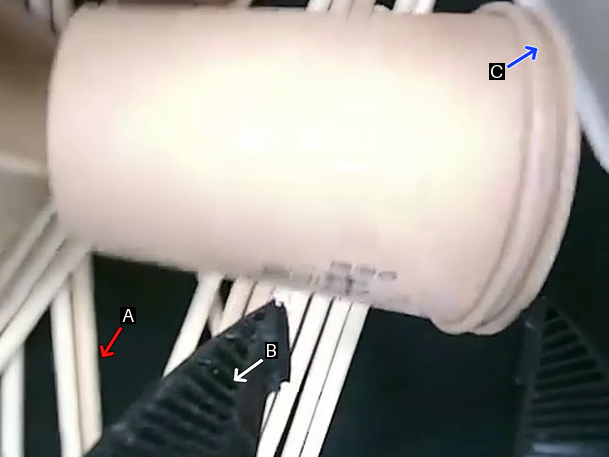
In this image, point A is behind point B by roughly 7.0 cm.
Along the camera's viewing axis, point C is 11.1 cm out.
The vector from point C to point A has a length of 14.6 cm.
